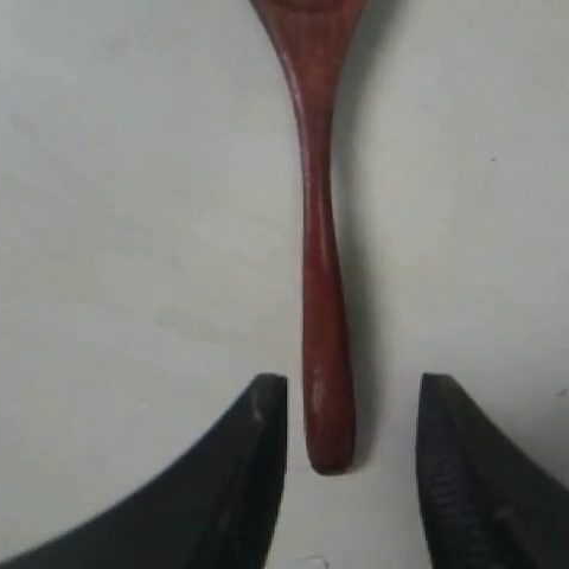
The gap from the gripper tips to the reddish wooden spoon at (309, 30) is around 93 millimeters.
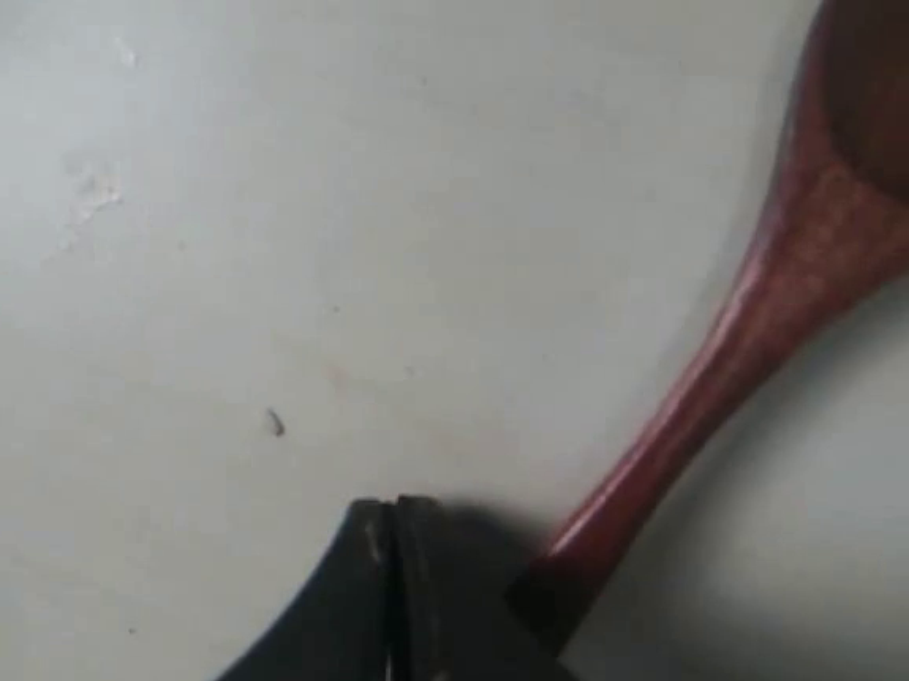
The gap from the gripper tips to the reddish wooden spoon at (830, 244) is around 74 millimeters.
